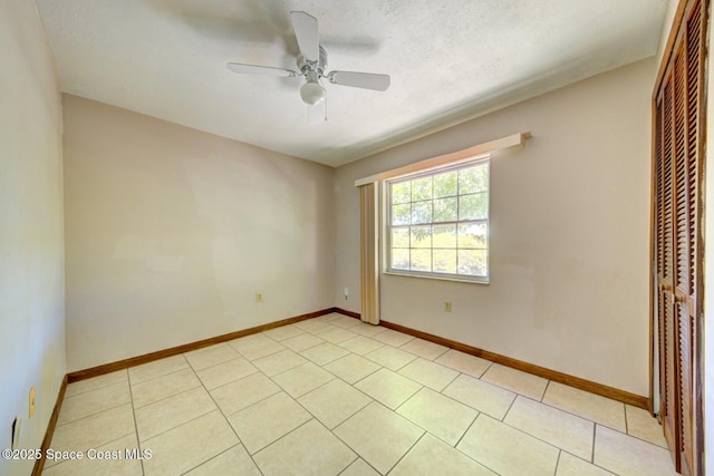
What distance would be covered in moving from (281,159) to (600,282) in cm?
366

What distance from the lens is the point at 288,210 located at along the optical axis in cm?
374

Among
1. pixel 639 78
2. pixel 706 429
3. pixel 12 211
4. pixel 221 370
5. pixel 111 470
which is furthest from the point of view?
pixel 221 370

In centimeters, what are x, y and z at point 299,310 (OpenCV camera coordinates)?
(-85, 107, 383)

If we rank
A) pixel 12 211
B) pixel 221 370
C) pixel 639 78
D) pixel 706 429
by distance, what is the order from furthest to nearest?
1. pixel 221 370
2. pixel 639 78
3. pixel 12 211
4. pixel 706 429

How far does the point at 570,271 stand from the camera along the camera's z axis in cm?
207

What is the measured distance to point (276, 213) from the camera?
11.8 feet

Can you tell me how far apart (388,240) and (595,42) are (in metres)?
2.56

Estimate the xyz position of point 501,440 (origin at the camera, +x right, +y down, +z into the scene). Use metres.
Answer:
(0.85, 1.20, 1.53)

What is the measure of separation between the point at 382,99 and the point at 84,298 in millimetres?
3140

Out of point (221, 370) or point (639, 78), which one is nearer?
point (639, 78)

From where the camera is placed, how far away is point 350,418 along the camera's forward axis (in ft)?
5.66

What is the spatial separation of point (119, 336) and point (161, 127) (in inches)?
81.5

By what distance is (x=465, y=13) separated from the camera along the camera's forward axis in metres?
1.44

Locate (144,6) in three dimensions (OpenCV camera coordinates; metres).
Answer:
(-1.13, -1.24, 1.38)

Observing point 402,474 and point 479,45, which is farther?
point 479,45

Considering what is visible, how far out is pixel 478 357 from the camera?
101 inches

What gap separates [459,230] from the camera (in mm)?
2842

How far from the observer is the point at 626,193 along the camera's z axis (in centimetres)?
185

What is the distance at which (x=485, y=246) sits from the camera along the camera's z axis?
2.61m

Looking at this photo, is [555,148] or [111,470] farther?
[555,148]

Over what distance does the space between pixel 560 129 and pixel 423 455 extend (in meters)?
2.55

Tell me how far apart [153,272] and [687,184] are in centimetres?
383
